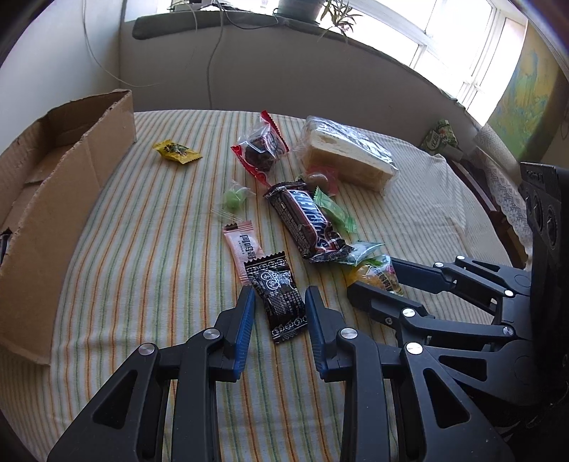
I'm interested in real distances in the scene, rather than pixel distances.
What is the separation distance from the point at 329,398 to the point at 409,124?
0.959 m

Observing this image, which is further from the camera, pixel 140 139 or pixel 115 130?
pixel 140 139

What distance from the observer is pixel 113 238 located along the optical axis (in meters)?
0.126

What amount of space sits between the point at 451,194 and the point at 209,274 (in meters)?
0.409

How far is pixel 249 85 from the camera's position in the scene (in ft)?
1.701

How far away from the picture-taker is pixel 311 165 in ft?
0.712

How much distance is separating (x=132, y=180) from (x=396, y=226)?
263 mm

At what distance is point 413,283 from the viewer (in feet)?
0.460

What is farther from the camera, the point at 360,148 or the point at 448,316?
the point at 360,148

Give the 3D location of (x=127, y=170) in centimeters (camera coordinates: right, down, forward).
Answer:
(-14.9, -6.5, 16.9)

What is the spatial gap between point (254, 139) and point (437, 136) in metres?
0.926

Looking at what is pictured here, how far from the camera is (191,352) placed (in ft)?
0.209

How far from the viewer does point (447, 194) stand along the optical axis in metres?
0.298

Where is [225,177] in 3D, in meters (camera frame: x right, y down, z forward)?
(-0.050, -0.053, 0.189)

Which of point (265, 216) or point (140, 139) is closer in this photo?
point (265, 216)

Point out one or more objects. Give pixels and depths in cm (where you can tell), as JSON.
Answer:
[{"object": "cardboard box", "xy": [53, 198]}, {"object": "pink packet", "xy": [244, 246], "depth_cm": 14.6}, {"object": "green sweet", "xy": [234, 198], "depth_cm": 16.0}, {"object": "yellow candy", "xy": [176, 151], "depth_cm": 18.4}, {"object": "black candy packet", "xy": [279, 295], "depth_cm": 12.2}]

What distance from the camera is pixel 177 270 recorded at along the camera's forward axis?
0.126 m

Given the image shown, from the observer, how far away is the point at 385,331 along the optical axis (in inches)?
5.20
